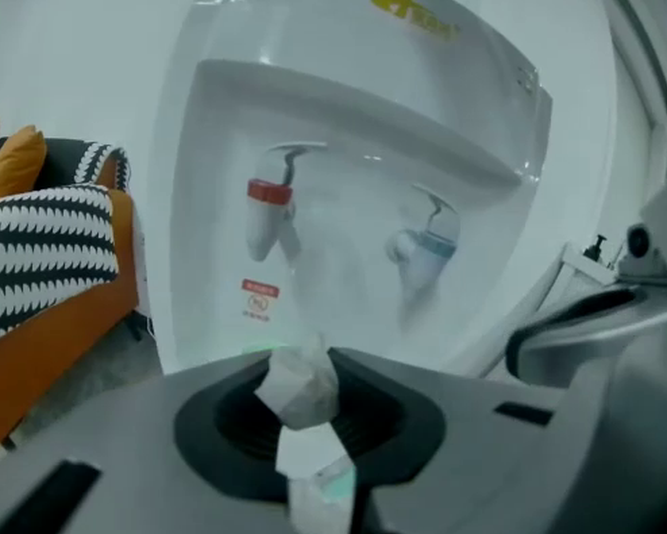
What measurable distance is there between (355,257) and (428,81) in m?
0.135

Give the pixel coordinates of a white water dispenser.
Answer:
[350,106]

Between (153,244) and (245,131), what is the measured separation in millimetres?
107

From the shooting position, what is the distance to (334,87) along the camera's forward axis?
3.59 inches

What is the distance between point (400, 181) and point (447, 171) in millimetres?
38

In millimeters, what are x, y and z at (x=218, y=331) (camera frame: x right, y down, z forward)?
(-117, 70, 188)

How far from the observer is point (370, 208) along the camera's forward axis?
15.3 cm

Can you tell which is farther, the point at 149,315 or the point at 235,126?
the point at 149,315

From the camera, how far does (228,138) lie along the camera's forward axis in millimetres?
107

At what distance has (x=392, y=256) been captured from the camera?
17.2 centimetres

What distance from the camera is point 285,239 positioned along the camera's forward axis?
158 mm

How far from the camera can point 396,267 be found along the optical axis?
176 millimetres

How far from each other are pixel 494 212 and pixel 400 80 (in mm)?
125

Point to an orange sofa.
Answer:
(24,337)

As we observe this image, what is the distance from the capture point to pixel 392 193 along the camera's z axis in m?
0.148

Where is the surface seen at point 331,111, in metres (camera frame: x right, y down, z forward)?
(0.001, -0.098, 0.108)

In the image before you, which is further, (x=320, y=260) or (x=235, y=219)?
(x=320, y=260)

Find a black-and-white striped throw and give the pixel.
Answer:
(34,246)

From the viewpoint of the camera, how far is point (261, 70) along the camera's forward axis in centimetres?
8.1

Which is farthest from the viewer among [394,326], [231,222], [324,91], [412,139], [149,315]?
[149,315]
